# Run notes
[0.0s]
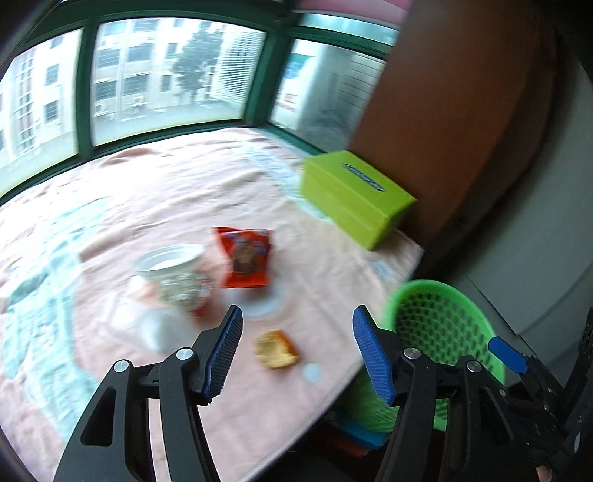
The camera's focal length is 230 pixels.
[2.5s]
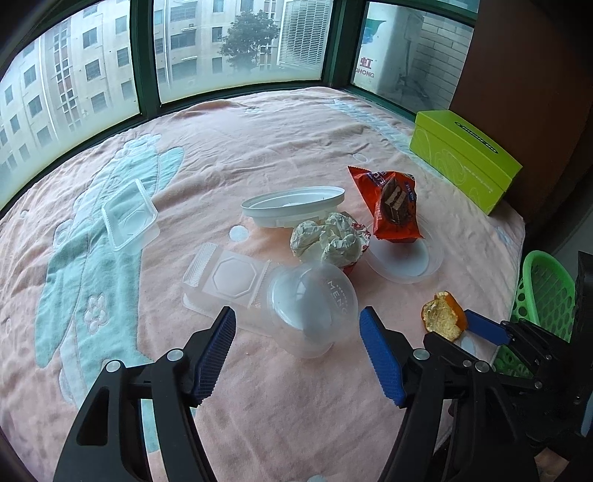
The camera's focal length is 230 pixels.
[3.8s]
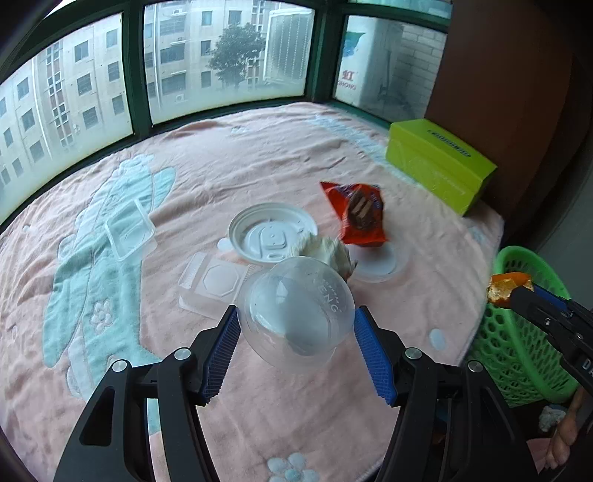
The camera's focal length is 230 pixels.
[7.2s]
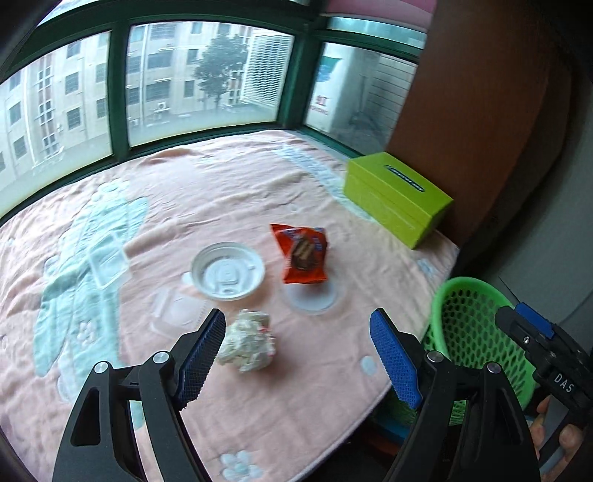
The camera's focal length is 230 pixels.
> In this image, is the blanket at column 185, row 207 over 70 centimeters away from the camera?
No
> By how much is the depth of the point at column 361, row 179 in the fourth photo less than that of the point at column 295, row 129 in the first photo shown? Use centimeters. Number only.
53.7
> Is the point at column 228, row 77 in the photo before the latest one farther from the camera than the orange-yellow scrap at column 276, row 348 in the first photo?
Yes
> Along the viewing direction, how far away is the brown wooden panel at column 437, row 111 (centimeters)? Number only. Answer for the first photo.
33.6
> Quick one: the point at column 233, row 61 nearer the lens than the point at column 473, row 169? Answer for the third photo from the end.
No
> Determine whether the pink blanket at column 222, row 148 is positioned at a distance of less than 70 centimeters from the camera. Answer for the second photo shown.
Yes
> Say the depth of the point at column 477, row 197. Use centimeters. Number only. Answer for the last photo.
38.1
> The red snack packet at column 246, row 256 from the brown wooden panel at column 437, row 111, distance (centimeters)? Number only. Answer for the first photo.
46.4
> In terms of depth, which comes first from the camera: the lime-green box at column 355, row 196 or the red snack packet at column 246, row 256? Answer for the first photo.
red snack packet
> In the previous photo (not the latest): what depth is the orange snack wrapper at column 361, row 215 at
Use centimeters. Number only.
24.1
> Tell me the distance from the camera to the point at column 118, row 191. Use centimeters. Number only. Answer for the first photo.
34.6
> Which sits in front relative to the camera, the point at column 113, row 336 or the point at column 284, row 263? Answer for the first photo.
point at column 113, row 336
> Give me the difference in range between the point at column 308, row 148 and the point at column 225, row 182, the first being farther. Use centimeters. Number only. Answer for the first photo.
27.2
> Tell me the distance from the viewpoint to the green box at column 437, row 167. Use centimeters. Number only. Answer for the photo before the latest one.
33.2
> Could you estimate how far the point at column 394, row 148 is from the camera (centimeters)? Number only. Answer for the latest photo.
48.7
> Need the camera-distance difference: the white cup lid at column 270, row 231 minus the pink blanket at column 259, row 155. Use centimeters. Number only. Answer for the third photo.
-12.8
